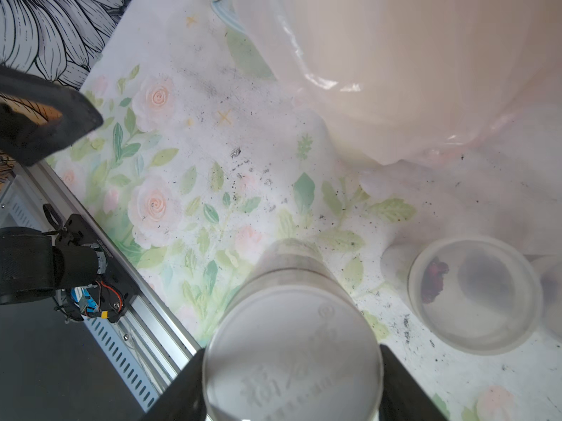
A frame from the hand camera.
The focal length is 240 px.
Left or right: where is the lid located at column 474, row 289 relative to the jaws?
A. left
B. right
B.
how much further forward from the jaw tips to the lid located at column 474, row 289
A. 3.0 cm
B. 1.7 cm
A.
